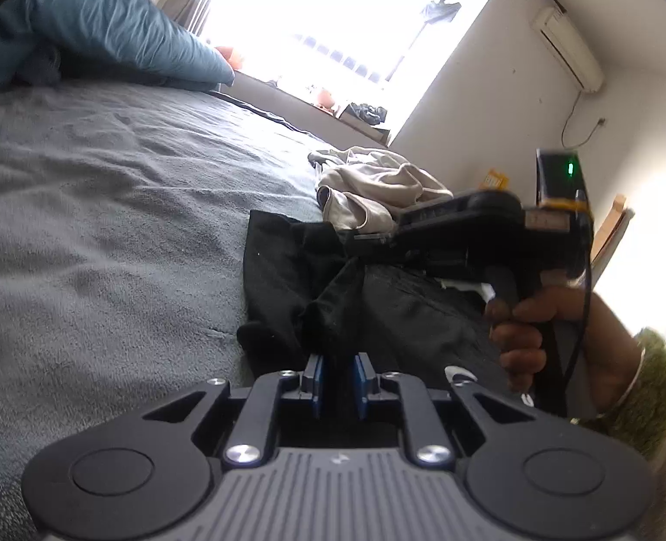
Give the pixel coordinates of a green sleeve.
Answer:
(652, 378)

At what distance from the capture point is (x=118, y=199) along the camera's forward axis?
210 mm

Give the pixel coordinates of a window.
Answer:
(336,35)

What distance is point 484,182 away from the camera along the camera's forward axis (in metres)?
2.051

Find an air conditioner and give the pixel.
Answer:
(570, 45)

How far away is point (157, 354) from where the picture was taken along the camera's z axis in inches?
4.86

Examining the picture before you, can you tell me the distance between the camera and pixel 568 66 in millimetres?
1680

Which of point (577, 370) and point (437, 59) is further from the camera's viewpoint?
point (437, 59)

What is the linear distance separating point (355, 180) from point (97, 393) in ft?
1.536

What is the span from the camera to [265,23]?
1.936 metres

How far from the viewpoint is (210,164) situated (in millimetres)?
375

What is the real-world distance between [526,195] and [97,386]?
8.901 ft

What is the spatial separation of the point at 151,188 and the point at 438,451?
0.277 m

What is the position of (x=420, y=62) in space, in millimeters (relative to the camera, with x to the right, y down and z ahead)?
(650, -1576, 2023)

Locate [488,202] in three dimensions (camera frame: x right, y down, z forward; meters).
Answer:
(0.090, -0.040, 0.171)

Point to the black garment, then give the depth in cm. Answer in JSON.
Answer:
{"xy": [292, 273], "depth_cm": 23.5}

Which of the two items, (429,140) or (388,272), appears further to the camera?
(429,140)

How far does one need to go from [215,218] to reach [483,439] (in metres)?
0.259

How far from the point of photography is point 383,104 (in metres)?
2.318

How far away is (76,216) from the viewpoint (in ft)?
0.549

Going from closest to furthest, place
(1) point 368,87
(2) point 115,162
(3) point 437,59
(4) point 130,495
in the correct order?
1. (4) point 130,495
2. (2) point 115,162
3. (3) point 437,59
4. (1) point 368,87

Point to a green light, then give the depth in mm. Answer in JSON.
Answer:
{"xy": [570, 168], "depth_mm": 198}
